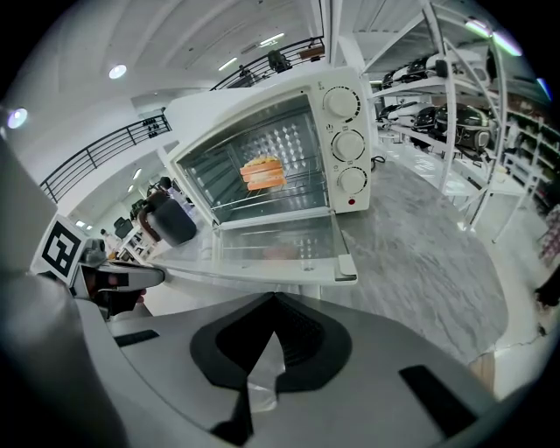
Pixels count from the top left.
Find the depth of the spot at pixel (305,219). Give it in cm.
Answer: 30.9 cm, roughly.
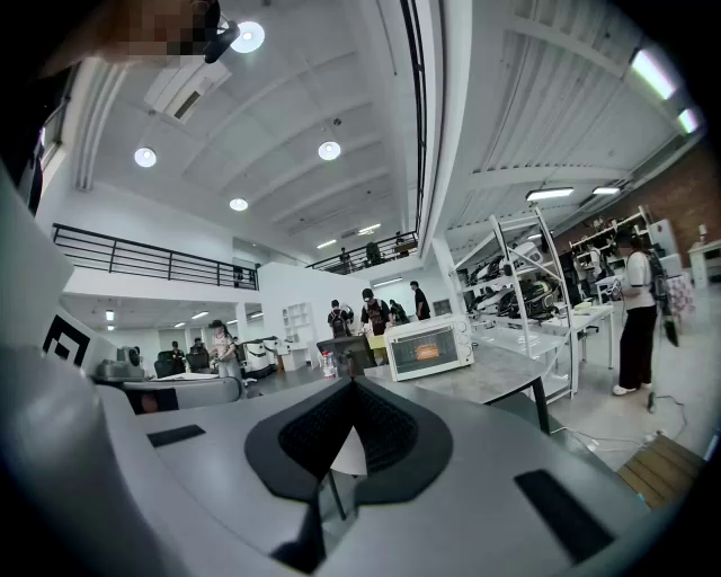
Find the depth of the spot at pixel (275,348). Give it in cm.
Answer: 465.3 cm, roughly.
